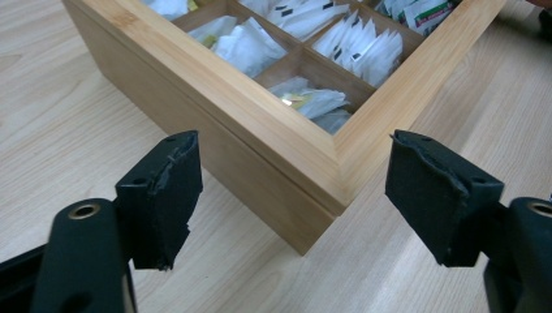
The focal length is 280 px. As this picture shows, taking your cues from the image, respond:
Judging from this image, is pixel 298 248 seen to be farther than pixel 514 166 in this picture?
No

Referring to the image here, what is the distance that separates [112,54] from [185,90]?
8.5cm

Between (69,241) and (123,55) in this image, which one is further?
(123,55)

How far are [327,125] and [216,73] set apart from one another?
0.07m

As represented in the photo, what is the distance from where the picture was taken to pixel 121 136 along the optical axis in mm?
215

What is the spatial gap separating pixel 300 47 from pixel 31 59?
0.24 meters

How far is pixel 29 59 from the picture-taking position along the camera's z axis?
247mm

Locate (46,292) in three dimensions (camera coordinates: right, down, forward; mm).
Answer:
(-40, 24, 49)

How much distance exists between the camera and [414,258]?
0.620 ft

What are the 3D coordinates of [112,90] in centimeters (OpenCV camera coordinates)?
(-13.8, -5.6, 23.7)

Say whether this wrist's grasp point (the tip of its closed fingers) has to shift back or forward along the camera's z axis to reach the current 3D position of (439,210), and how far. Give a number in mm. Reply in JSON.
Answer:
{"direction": "back", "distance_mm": 33}

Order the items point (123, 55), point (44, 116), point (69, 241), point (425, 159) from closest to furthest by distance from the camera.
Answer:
point (69, 241) < point (425, 159) < point (123, 55) < point (44, 116)

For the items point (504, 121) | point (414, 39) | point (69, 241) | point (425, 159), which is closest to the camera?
point (69, 241)

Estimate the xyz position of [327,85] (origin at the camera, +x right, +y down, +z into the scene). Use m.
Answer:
(0.033, -0.046, 0.182)

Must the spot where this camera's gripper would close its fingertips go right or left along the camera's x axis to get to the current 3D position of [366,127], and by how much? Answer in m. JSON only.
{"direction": "right", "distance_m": 0.032}

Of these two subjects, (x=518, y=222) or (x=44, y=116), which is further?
(x=44, y=116)

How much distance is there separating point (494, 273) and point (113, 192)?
20.5cm

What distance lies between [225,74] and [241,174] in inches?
2.19

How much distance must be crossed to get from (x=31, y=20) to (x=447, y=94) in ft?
1.36

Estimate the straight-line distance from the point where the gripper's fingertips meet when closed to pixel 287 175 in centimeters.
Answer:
1.5

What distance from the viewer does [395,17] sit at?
0.20 m

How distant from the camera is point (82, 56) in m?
0.25

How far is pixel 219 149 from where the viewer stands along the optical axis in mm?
162

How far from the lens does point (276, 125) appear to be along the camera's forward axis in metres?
0.12

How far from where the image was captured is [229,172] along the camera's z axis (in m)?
0.18

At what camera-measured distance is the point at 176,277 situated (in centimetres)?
16.9

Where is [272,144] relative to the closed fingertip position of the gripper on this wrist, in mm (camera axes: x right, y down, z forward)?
(-11, -7, 8)
